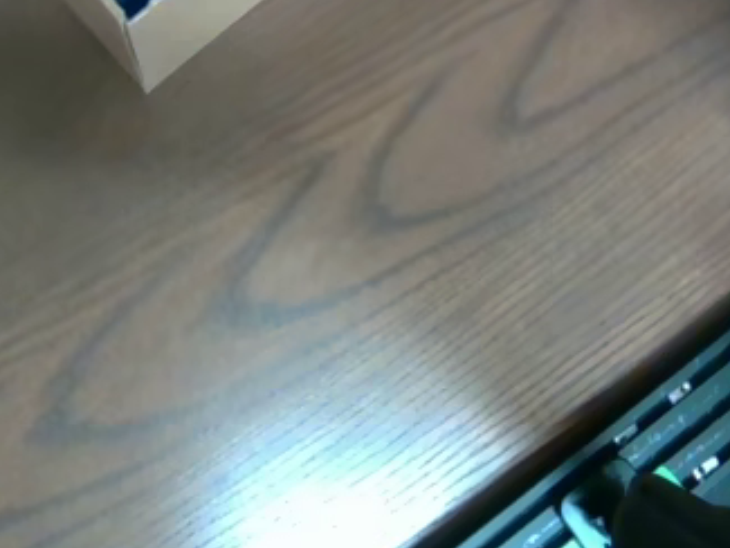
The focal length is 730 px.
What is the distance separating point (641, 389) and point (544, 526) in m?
0.10

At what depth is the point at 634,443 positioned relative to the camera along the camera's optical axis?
0.41 m

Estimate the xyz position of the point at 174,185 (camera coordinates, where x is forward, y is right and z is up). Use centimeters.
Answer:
(39.2, -10.6, 4.9)

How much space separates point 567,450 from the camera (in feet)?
1.38

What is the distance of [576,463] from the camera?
40.0cm

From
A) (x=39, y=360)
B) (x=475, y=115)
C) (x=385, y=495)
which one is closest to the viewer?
(x=39, y=360)

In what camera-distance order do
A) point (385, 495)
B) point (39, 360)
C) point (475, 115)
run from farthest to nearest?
point (475, 115) > point (385, 495) > point (39, 360)

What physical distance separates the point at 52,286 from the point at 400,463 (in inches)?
8.32

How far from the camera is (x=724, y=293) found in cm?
44.6

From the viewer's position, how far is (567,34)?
44.2 cm

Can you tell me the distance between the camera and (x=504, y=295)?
1.384 feet

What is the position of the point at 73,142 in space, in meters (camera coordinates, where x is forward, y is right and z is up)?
(0.384, -0.161, 0.073)

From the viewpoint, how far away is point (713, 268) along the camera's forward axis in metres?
0.45

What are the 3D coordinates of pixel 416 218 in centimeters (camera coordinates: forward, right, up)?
(41.6, 2.7, 3.1)

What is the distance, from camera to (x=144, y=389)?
1.249 ft

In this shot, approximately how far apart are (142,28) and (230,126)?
9.7 centimetres

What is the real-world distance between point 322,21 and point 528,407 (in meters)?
0.25

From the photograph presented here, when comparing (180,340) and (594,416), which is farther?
(594,416)

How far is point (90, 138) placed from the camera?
0.39 metres

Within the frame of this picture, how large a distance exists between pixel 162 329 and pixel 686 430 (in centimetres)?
28.5

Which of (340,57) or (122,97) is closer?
(122,97)

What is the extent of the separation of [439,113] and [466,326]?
12.2cm

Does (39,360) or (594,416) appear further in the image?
(594,416)
